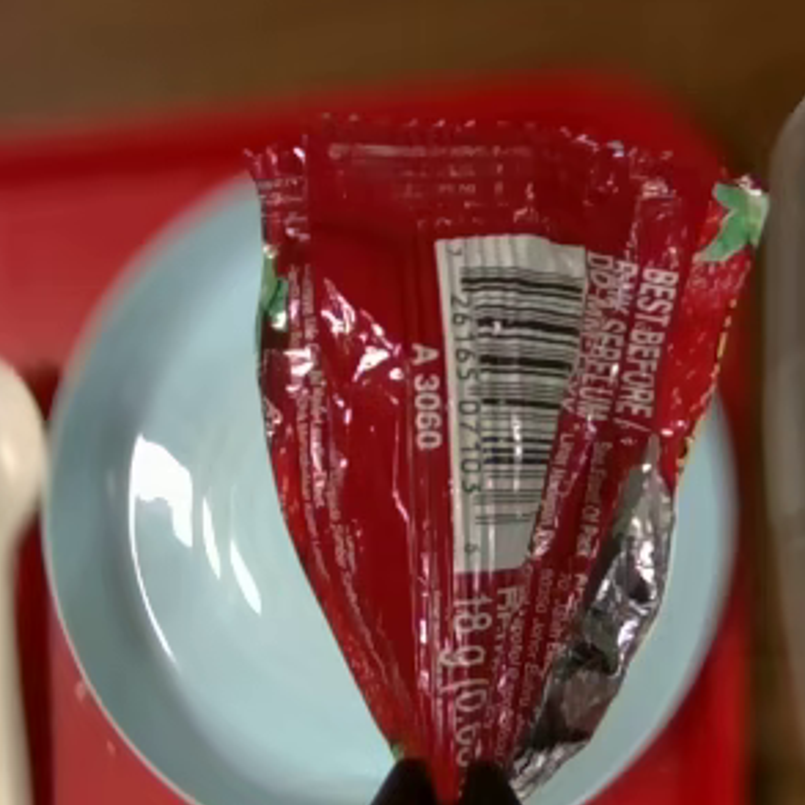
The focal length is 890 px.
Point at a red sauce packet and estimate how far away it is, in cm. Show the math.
Location: (512, 259)
Edge pixels: (368, 699), (523, 126)
Size in pixels = sqrt((523 - 368)^2 + (699 - 126)^2) = 594 px
True size: about 7.0 cm
Distance from the camera = focal length * true size / size in pixels = 890 * 7.0 / 594 = 10.5 cm
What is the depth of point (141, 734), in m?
0.257
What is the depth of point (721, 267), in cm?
11.0
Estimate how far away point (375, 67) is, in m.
0.268
